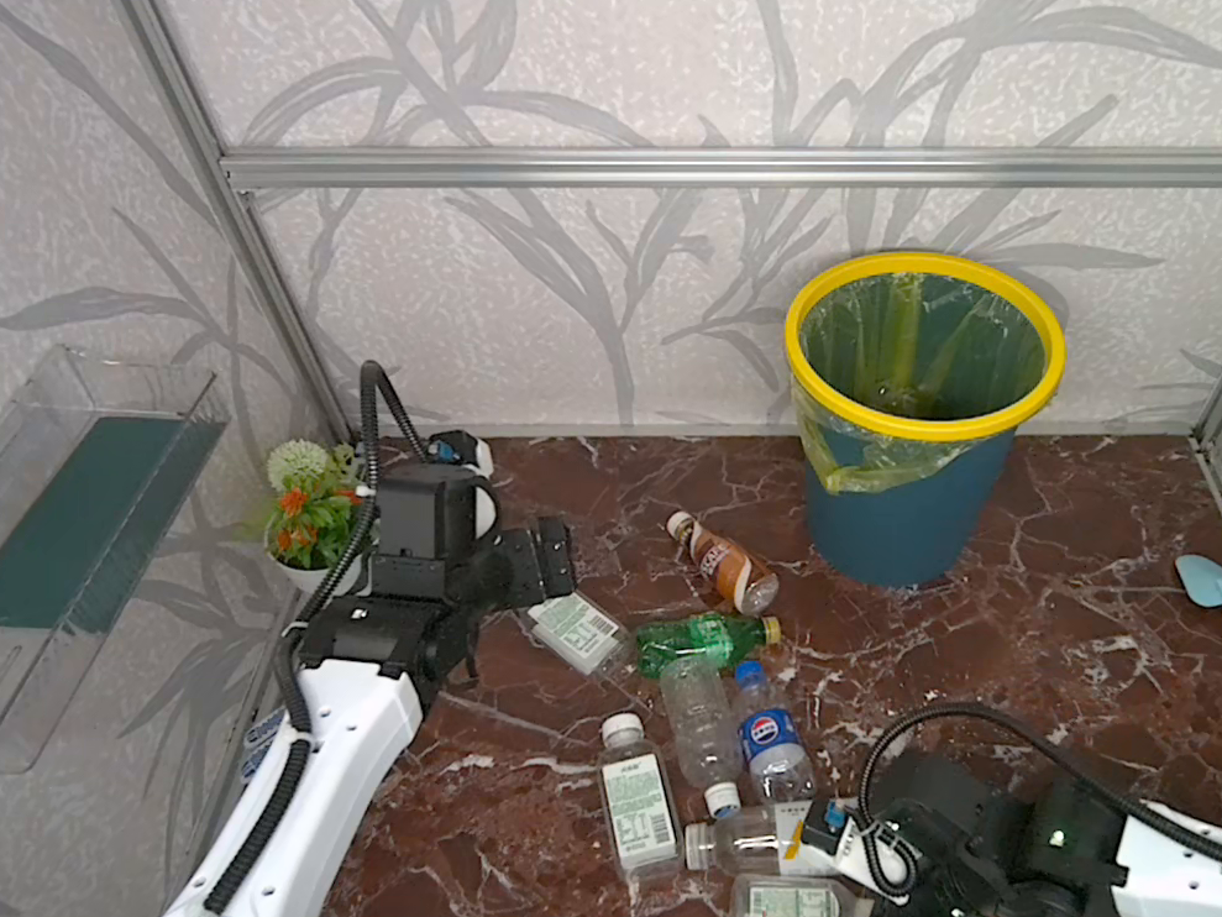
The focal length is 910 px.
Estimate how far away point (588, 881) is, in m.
0.863
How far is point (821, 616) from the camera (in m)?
1.056
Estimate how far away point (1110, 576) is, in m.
1.097
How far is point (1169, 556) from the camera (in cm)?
111.5
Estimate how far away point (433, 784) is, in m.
0.924
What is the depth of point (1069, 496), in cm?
117.6
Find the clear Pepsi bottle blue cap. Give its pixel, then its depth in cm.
(770, 734), 89.5 cm
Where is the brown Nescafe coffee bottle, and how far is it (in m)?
(725, 576), 1.028 m
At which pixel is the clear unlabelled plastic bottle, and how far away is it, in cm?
(699, 693), 92.8 cm
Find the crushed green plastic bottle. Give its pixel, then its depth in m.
(699, 634), 0.996 m
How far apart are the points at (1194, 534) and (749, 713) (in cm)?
63.3
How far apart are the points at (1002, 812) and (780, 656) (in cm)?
42.8
